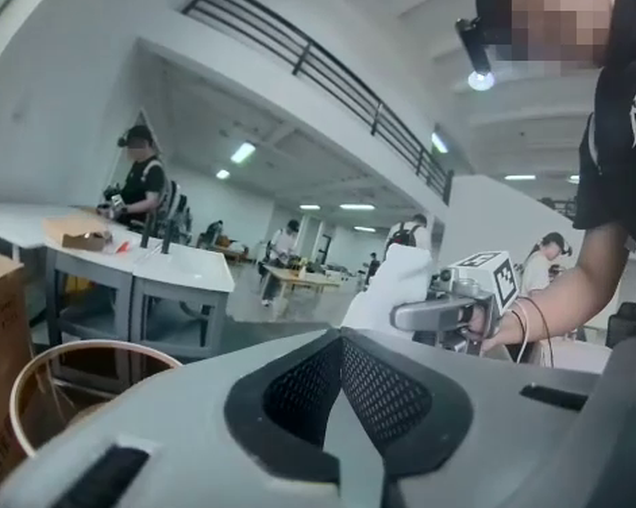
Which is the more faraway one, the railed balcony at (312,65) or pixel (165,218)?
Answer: The railed balcony at (312,65).
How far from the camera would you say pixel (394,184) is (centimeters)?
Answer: About 325.6 centimeters.
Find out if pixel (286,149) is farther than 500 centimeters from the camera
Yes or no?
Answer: No.
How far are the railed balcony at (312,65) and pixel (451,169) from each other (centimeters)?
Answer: About 481.2 centimeters.
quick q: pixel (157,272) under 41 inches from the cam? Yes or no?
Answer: Yes.
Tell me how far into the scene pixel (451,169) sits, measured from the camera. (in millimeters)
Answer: About 4789 millimeters.
